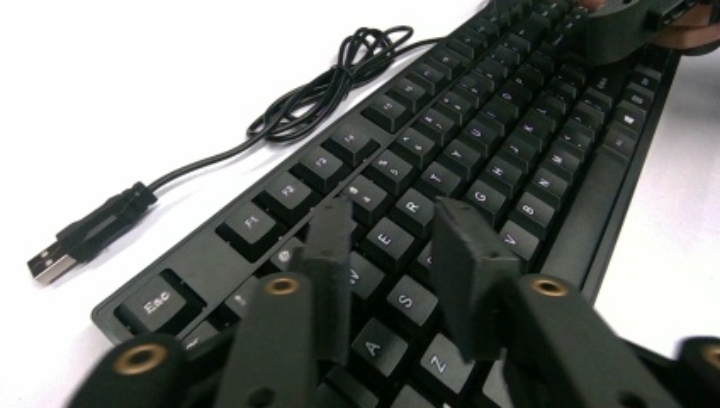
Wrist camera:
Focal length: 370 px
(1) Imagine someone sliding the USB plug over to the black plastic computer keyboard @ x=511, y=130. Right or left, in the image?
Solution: Right.
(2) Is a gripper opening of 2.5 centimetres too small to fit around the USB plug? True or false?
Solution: False.
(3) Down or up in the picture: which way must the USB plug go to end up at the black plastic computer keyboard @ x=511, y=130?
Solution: Up.
